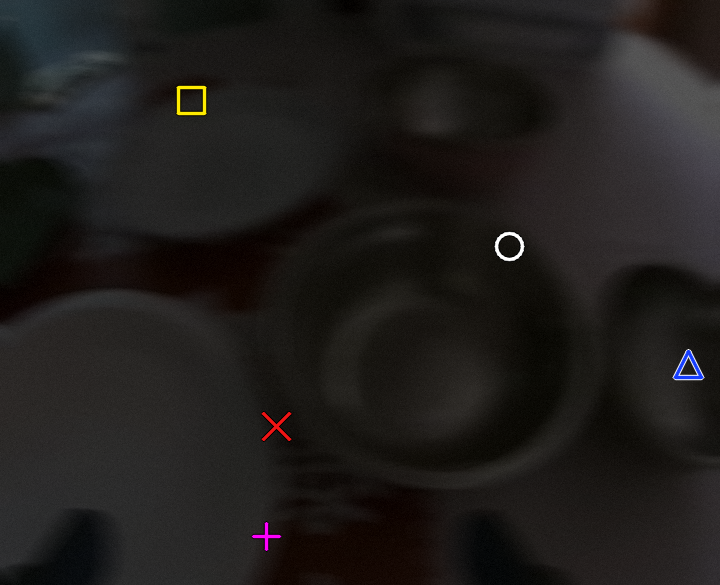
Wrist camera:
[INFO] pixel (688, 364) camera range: 22.8 centimetres
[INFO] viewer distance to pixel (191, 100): 37.4 centimetres
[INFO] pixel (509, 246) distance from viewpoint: 24.8 centimetres
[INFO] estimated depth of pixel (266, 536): 18.7 centimetres
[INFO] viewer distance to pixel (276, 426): 22.0 centimetres
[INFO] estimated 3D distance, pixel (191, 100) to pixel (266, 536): 33.9 centimetres
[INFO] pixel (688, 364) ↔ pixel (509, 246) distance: 12.1 centimetres
